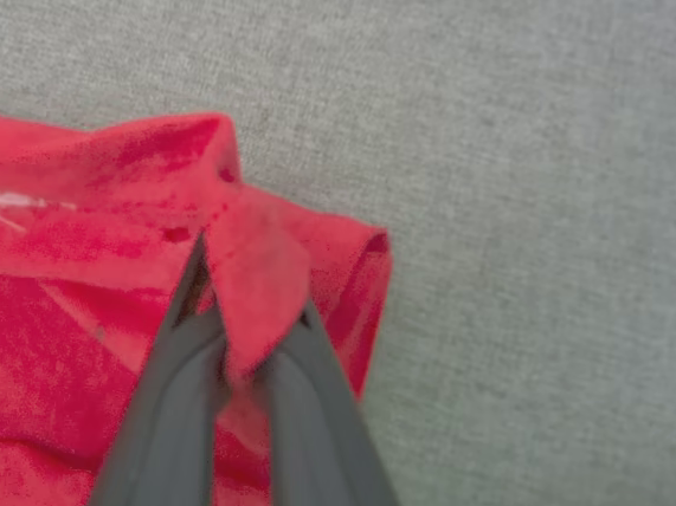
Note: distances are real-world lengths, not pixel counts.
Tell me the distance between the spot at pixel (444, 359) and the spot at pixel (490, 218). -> 3.9 centimeters
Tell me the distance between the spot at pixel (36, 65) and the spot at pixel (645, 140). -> 17.4 centimeters
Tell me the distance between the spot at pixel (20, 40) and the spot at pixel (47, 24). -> 0.9 centimeters
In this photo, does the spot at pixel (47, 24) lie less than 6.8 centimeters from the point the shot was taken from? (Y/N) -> N
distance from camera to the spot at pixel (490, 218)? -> 16.3 centimeters
